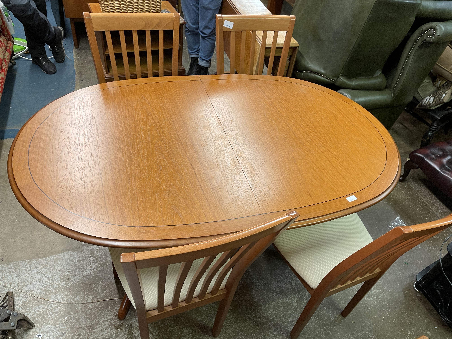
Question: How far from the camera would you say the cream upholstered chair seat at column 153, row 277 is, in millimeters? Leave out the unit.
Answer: 1268

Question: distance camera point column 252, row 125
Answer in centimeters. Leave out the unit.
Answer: 151.4

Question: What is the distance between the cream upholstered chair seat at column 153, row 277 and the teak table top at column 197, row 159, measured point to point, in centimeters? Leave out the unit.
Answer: 40.6

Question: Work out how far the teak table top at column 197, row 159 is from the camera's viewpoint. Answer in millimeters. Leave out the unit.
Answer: 1347

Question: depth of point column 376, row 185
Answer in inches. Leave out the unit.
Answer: 53.7

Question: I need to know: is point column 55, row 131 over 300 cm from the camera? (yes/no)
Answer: No

